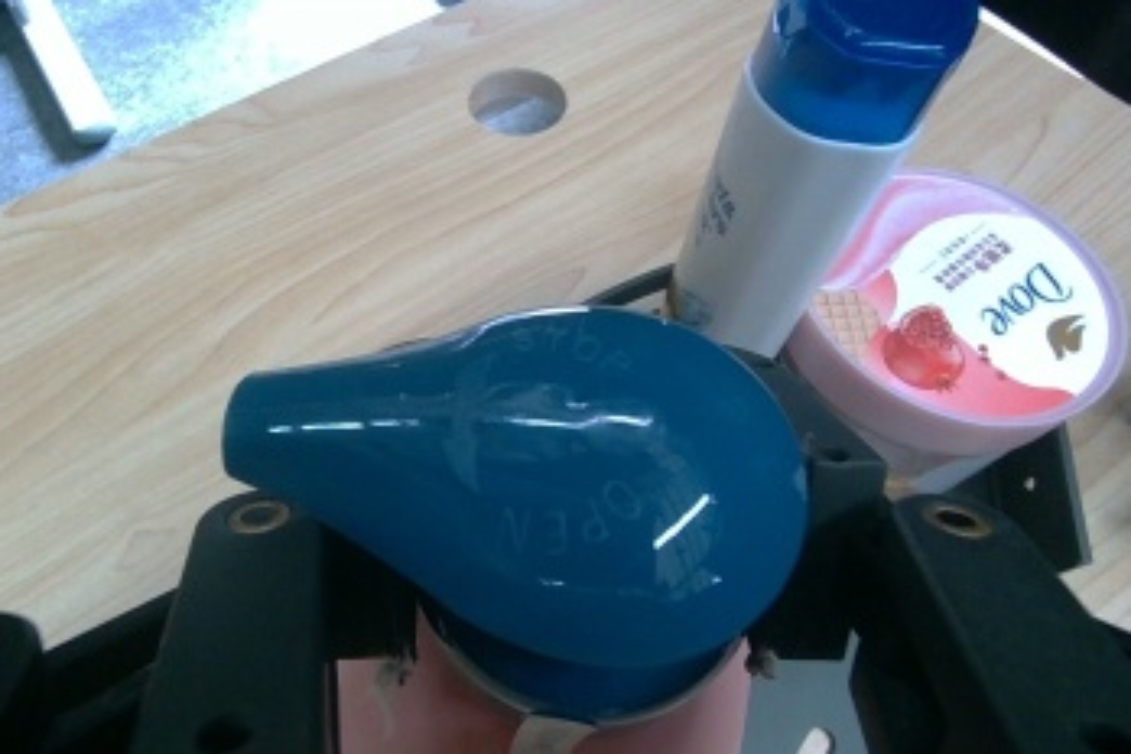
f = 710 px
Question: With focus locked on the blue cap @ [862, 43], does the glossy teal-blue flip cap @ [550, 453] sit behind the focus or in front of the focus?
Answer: in front of the focus

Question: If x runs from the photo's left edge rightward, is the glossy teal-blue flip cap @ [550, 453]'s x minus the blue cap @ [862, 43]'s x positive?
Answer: no

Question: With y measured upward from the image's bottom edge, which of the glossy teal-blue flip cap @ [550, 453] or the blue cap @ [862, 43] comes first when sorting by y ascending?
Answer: the glossy teal-blue flip cap

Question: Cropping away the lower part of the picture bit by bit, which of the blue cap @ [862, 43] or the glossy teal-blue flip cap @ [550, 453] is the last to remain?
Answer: the blue cap

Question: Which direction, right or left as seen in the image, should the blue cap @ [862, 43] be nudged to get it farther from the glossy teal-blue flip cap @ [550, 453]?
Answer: right

